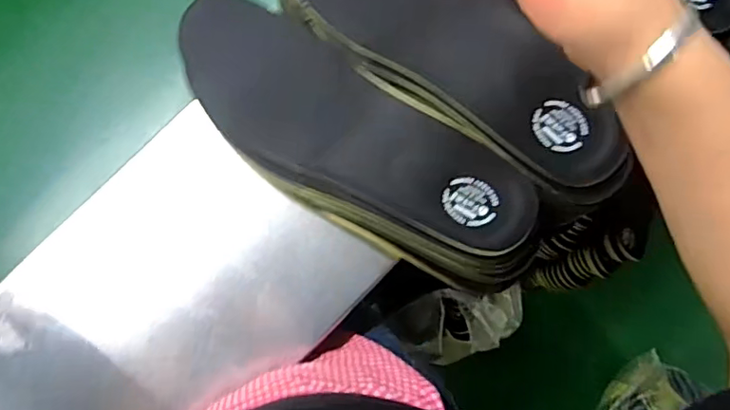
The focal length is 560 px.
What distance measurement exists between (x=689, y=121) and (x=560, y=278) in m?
0.941

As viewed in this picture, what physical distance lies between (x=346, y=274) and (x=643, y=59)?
1.082 feet

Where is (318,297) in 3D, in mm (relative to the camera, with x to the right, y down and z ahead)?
(-43, 86, 514)

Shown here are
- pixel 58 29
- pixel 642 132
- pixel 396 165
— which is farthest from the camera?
pixel 58 29

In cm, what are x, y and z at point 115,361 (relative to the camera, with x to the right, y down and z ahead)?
(-22.4, 14.0, 48.4)

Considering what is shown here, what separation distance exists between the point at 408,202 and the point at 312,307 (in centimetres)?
14.4

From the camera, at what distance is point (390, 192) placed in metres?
0.451

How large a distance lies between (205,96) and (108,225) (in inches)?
5.88

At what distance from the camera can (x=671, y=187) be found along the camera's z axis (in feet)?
0.908

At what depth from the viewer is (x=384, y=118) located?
1.479ft

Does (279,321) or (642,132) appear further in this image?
(279,321)

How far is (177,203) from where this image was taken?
1.638ft

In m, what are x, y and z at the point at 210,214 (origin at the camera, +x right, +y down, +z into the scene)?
(-0.142, 0.009, 0.502)

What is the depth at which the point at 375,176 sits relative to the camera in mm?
454

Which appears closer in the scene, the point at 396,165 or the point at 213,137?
the point at 396,165

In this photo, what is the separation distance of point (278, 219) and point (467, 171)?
0.173 m

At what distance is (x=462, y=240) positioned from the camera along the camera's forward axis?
438mm

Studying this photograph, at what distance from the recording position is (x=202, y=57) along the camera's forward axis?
45.9 cm

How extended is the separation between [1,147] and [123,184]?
11.8 cm

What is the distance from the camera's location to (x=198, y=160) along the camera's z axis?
1.642 feet

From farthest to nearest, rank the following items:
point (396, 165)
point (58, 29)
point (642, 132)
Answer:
point (58, 29) → point (396, 165) → point (642, 132)

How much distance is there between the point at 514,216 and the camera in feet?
1.414

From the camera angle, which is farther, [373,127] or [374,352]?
[374,352]
